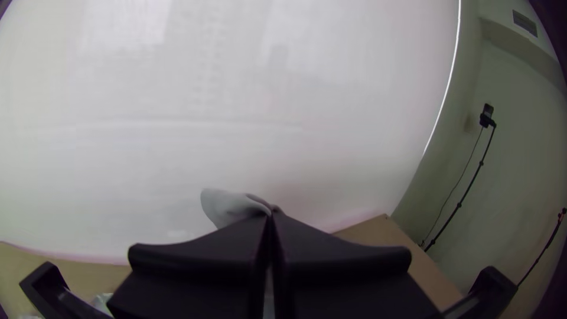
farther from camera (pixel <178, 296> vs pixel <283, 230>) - Pixel <283, 230>
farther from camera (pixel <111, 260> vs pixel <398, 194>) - Pixel <398, 194>
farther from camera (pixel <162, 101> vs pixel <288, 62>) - Pixel <288, 62>
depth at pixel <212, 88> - 218 mm
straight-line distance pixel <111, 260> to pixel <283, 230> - 351 mm
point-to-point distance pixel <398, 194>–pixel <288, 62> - 671 mm
